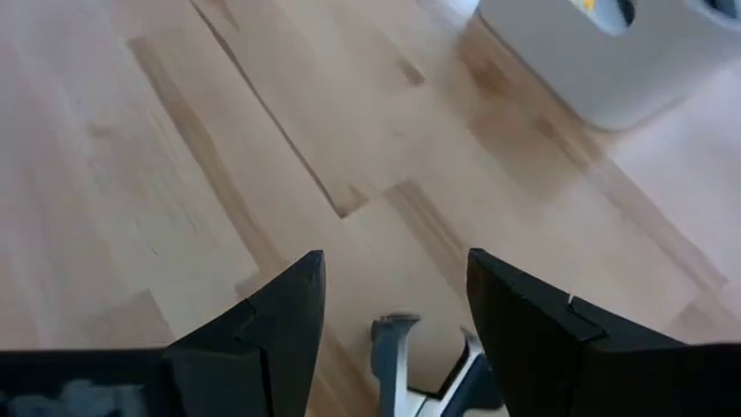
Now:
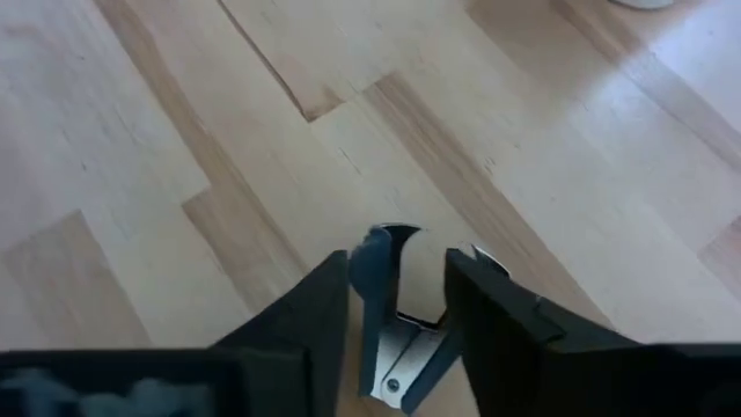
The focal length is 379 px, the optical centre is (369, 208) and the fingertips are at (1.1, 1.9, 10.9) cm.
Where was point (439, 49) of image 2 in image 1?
[446, 159]
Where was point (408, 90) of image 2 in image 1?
[420, 193]
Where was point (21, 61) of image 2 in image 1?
[103, 157]
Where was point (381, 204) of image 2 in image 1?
[397, 286]
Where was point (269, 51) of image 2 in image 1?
[308, 156]
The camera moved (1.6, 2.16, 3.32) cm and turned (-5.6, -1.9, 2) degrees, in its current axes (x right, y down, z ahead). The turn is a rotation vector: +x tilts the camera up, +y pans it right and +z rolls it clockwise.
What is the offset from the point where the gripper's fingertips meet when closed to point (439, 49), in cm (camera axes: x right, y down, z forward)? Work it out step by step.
Same point in image 1: (446, 159)
Lens distortion: small
Corrected for the turn = (446, 159) rotated by (5.6, 1.9, -2) degrees = (458, 117)
Parallax in y = 117 − 49 = 68 px
Pixels from centre = 117 − 208 = -91 px
Depth = (focal length × move down − pixels from centre × move ahead) ÷ parallax = (379 × 2.16 − (-91) × 3.32) ÷ 68 = (818.64 − (-302.12)) ÷ 68 = 1120.76 ÷ 68 = 16.5 cm
Right of the camera = (x − centre x) × depth ÷ focal length = (439 − 369) × 16.5 ÷ 379 = 3.0 cm
Down from the camera = (y − centre y) × depth ÷ focal length = (49 − 208) × 16.5 ÷ 379 = -6.9 cm
From the fingertips = (right, down, depth) − fingertips = (3.0, -6.9, 16.5) − (1.1, 1.9, 10.9) = (1.9, -8.8, 5.6) cm
Between the fingers? no
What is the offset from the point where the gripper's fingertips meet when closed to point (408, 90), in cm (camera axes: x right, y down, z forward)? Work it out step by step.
Same point in image 1: (420, 193)
Lens distortion: small
Corrected for the turn = (420, 193) rotated by (5.6, 1.9, -2) degrees = (432, 153)
Parallax in y = 153 − 90 = 63 px
Pixels from centre = 153 − 208 = -55 px
Depth = (focal length × move down − pixels from centre × move ahead) ÷ parallax = (379 × 2.16 − (-55) × 3.32) ÷ 63 = (818.64 − (-182.6)) ÷ 63 = 1001.24 ÷ 63 = 15.9 cm
Right of the camera = (x − centre x) × depth ÷ focal length = (408 − 369) × 15.9 ÷ 379 = 1.6 cm
Down from the camera = (y − centre y) × depth ÷ focal length = (90 − 208) × 15.9 ÷ 379 = -5.0 cm
From the fingertips = (right, down, depth) − fingertips = (1.6, -5.0, 15.9) − (1.1, 1.9, 10.9) = (0.5, -6.9, 5.0) cm
Between the fingers? no
